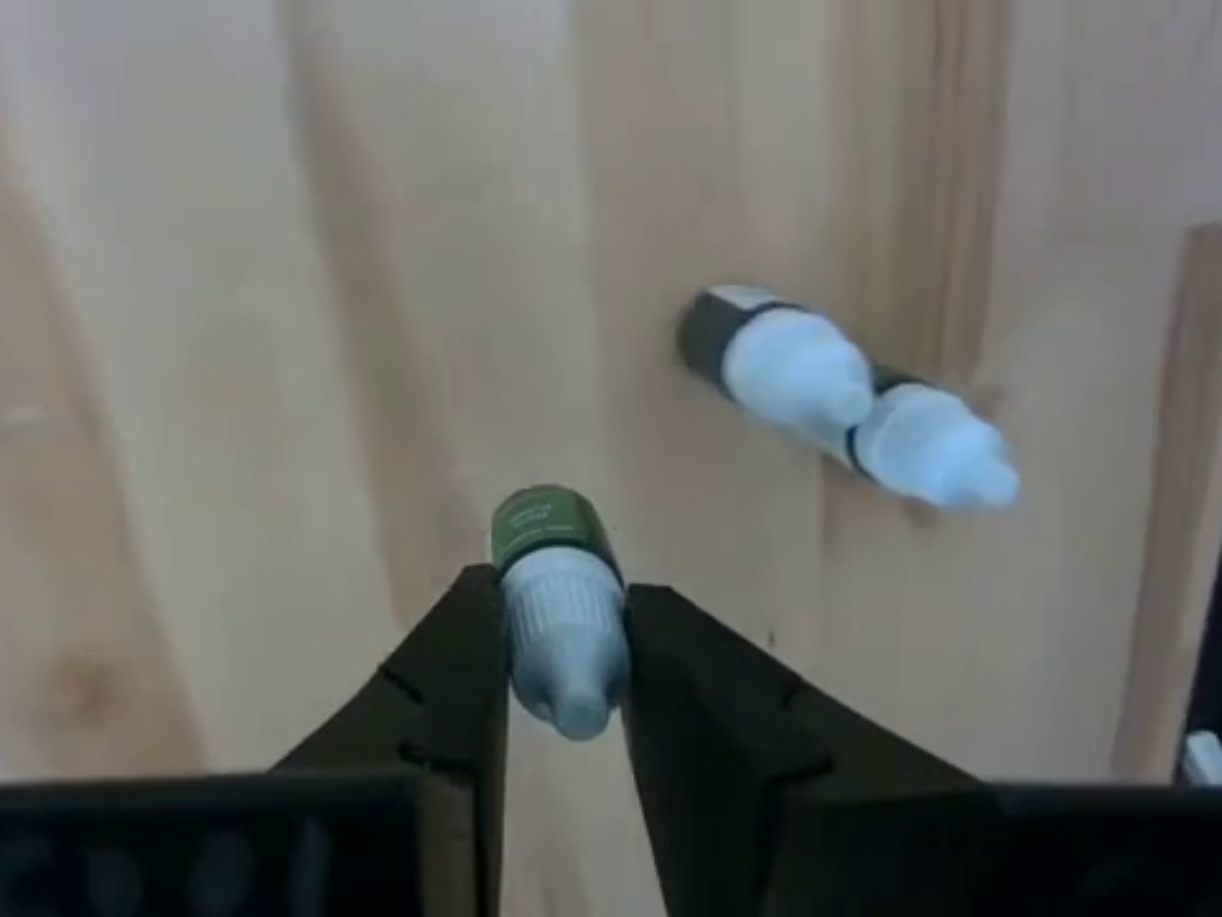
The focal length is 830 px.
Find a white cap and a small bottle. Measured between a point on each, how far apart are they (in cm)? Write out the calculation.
White cap: at (935, 457), depth ~ 12.3 cm
Small bottle: at (551, 548), depth ~ 10.9 cm
Gap across the image ~ 6.0 cm
Depth gap = 12.3 - 10.9 = 1.4 cm
Total distance = sqrt(gap across the image**2 + depth gap**2) = sqrt(6.0**2 + 1.4**2) = 6.2 cm
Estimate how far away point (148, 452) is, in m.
0.15
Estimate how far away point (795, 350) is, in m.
0.12
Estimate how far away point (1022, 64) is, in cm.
14.5
